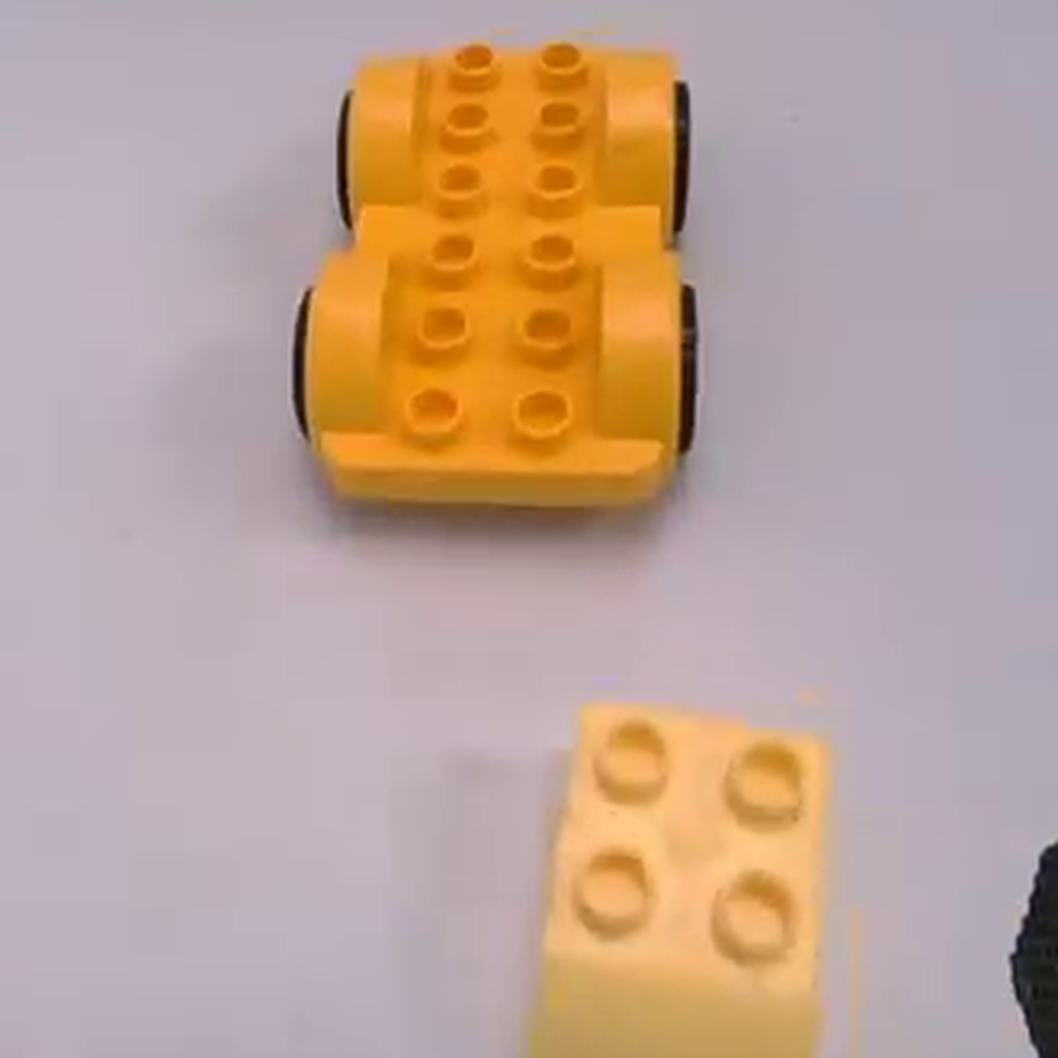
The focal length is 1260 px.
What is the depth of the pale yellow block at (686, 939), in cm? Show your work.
Physical span ~ 3.1 cm
Edges: (544, 919), (823, 959)
Span in the image = sqrt((823 - 544)**2 + (959 - 919)**2) = 282 px
Distance from the camera = focal length * physical span / span in the image = 1260 * 3.1 / 282 = 13.9 cm
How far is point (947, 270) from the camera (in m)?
0.221
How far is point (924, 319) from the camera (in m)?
0.215
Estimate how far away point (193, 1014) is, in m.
0.164
